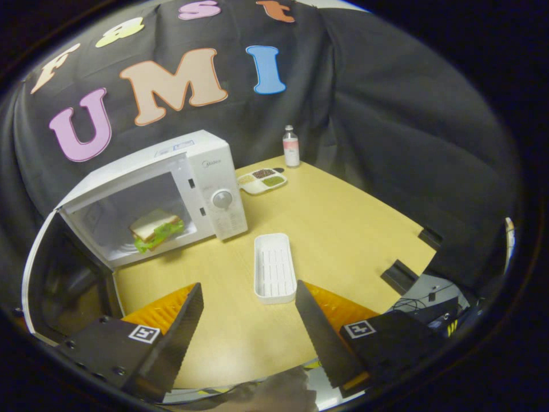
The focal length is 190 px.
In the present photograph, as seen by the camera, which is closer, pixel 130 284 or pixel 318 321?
pixel 318 321

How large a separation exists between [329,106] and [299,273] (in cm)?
93.5

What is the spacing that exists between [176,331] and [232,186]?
1.034 feet

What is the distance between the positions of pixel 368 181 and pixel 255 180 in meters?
0.69

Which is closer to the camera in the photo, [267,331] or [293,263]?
[267,331]

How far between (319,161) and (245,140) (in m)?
0.48

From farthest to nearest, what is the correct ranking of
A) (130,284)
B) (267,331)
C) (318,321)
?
(130,284), (267,331), (318,321)

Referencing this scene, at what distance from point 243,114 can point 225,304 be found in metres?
0.72

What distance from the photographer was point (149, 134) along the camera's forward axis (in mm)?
489

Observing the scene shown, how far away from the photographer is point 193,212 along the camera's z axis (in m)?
0.38

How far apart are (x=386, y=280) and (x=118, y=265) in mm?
635

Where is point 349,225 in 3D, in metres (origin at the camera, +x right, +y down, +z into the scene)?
(0.191, 0.054, 0.436)

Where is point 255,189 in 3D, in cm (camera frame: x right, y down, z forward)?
(-6.2, -6.3, 60.3)

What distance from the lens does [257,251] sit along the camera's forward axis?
1.230 feet

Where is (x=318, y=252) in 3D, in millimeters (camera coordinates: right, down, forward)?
(97, 112, 379)

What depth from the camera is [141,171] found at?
267 mm

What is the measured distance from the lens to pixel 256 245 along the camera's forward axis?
367 mm

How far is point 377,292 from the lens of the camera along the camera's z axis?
276 mm

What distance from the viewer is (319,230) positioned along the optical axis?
43.4cm

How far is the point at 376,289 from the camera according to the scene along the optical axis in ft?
0.93

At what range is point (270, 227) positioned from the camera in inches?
17.99

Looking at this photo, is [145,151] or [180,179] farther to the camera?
[145,151]

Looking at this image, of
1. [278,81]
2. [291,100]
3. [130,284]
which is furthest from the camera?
[291,100]
